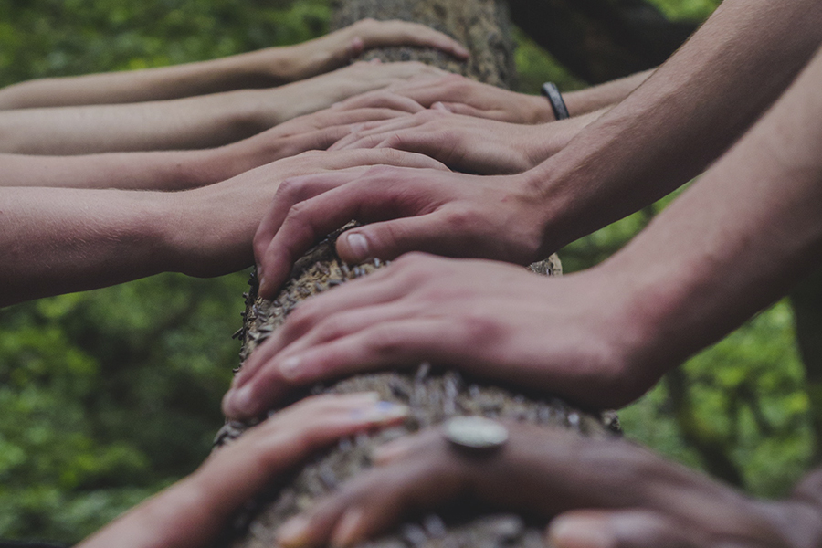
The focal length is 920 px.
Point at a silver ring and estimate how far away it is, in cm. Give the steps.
Position in the image: (476, 433)
Edges: (445, 429), (507, 437)
Apparent span = √((507 - 445)² + (437 - 429)²) = 63 px
Physical span ≈ 2.2 cm
Depth = focal length · physical span / apparent span = 920 · 2.2 / 63 = 32.1 cm
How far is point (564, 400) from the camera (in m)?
0.377
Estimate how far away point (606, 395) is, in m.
0.376
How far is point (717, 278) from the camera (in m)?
0.363
